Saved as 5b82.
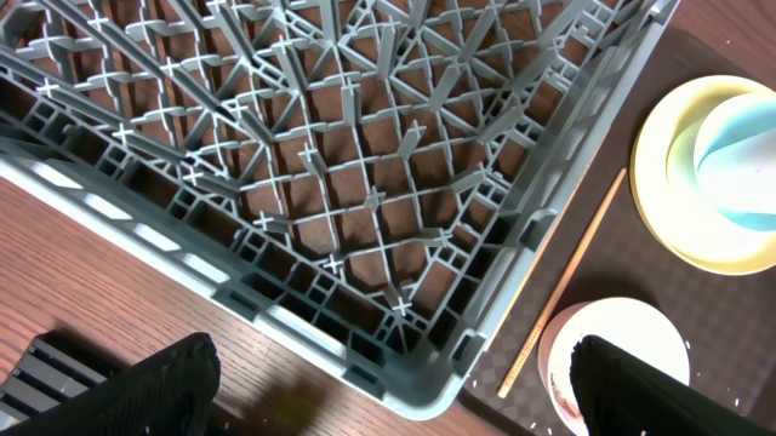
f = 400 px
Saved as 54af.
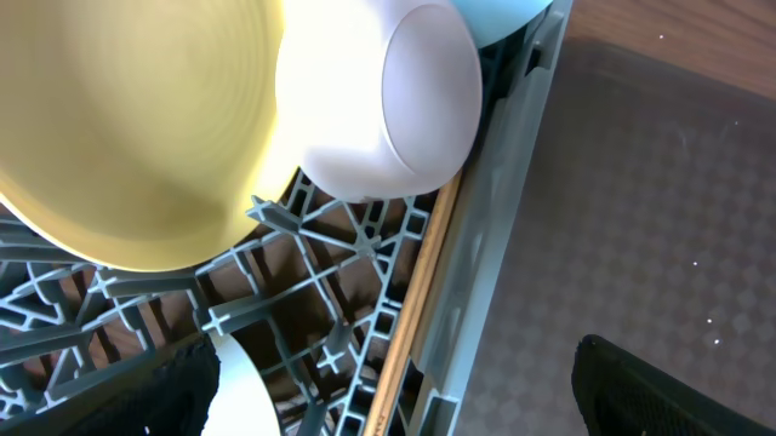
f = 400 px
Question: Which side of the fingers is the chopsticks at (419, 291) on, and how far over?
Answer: 1.8 centimeters to the right

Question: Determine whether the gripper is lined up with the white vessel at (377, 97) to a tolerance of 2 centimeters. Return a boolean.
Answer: false

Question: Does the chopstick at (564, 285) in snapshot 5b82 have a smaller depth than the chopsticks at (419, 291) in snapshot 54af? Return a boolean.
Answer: false

